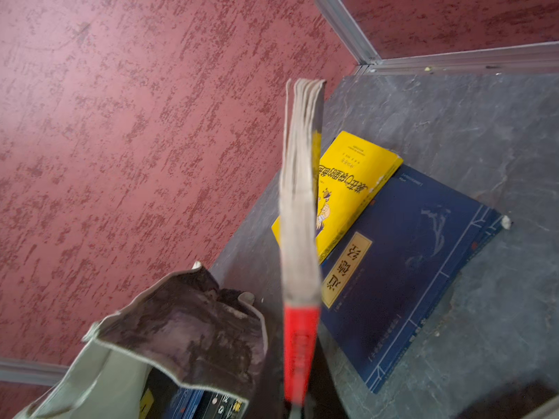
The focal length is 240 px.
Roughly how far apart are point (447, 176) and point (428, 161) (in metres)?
0.036

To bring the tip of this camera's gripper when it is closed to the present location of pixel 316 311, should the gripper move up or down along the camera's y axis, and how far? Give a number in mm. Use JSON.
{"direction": "up", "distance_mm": 26}

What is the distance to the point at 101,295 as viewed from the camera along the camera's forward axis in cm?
68.4

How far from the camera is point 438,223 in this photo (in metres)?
0.224

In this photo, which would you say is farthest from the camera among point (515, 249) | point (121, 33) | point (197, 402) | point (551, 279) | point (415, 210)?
point (121, 33)

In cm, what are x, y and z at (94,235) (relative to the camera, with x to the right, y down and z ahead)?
(-45.8, 6.0, 60.6)

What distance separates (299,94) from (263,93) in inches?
20.36

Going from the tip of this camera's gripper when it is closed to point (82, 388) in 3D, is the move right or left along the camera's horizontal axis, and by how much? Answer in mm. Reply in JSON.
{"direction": "left", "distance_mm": 153}

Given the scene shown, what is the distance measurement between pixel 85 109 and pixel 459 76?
0.668 m

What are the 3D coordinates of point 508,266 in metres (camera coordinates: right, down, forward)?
(0.191, 0.044, 0.188)

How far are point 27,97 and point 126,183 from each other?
21.2 centimetres

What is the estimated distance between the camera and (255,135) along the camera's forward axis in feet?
1.979

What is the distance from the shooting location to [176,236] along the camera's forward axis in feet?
2.185

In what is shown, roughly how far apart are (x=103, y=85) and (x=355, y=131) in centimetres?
50.8

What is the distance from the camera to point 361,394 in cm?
23.4

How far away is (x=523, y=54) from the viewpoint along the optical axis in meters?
0.284

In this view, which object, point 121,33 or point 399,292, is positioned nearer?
point 399,292

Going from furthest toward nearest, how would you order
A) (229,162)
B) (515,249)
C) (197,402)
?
(229,162), (197,402), (515,249)

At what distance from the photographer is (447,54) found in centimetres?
40.2

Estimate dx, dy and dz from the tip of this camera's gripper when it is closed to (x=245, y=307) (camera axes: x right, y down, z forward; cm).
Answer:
(-6.1, 10.7, 31.1)

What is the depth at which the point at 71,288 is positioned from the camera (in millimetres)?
651

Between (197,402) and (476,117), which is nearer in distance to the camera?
(476,117)

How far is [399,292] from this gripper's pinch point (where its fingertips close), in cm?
17.4

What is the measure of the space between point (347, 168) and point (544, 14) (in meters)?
0.280

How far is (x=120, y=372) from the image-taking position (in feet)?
0.726

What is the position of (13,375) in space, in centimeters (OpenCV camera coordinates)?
(-73.6, 43.0, 69.0)

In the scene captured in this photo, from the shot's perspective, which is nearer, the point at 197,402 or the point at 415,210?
the point at 415,210
